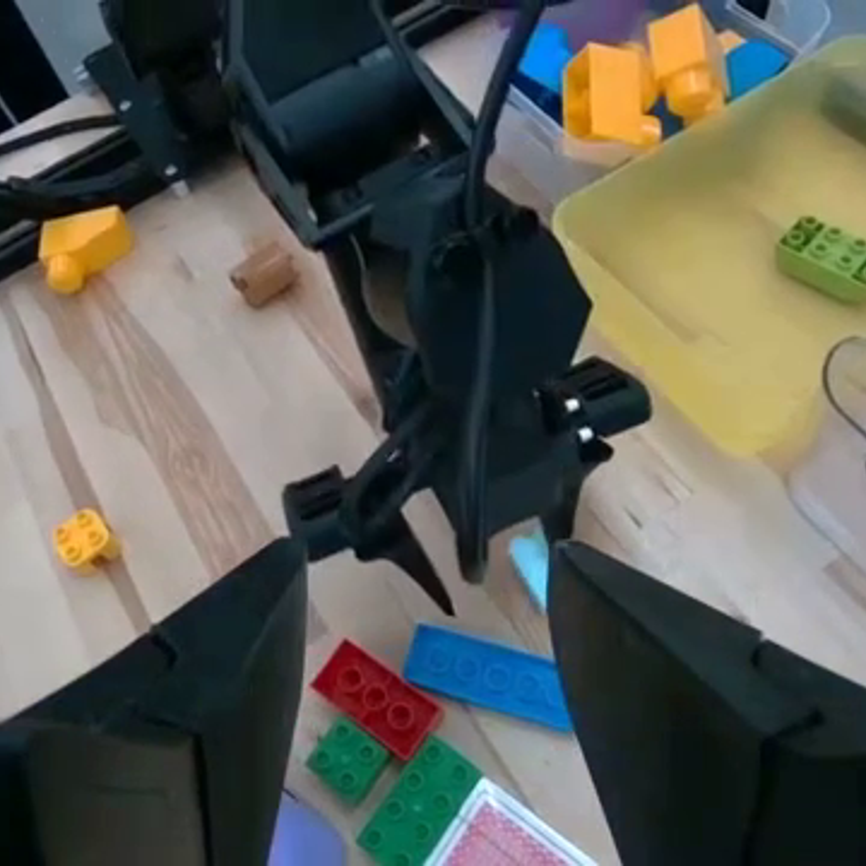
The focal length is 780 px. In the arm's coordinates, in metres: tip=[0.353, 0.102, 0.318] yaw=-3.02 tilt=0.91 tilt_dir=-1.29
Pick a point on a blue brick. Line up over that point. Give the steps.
Blue brick: pixel (496, 677)
Going straight down, the gripper lands at: (515, 801)
Gap right in the picture ≈ -0.004 m
Gap up in the picture ≈ 0.061 m
Picture right, in the arm's axes = (cos(yaw), sin(yaw)) = (cos(-3.02), sin(-3.02)) = (-0.993, -0.121)
Picture up, in the arm's axes = (-sin(yaw), cos(yaw)) = (0.121, -0.993)
Move = gap right × picture right + gap up × picture up = -0.004 × (-0.993, -0.121) + 0.061 × (0.121, -0.993) = (0.011, -0.060) m
Target = tip + move = (0.353, 0.102) + (0.011, -0.060) = (0.364, 0.042) m
Length of the move = √(0.011² + (-0.060)²) = 0.061 m
Lined up before the move (within 0.02 m)? 0.061 ≥ 0.02, so no
